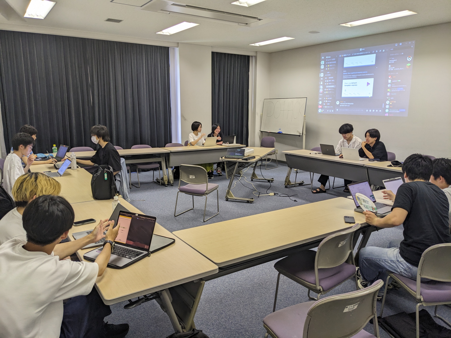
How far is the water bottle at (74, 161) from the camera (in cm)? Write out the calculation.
Edges: (72, 152), (74, 169)
Actual size across the line of sight ≈ 23.9 cm
Apparent size = √((74 - 72)² + (169 - 152)²) = 17 px
Focal length ≈ 350 px
Depth = focal length × actual size / apparent size = 350 × 23.9 / 17 = 492.1 cm
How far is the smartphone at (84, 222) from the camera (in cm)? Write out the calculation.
Edges: (73, 224), (95, 220)
Actual size across the line of sight ≈ 17.5 cm
Apparent size = √((95 - 73)² + (224 - 220)²) = 22 px
Depth = focal length × actual size / apparent size = 350 × 17.5 / 22 = 278.4 cm
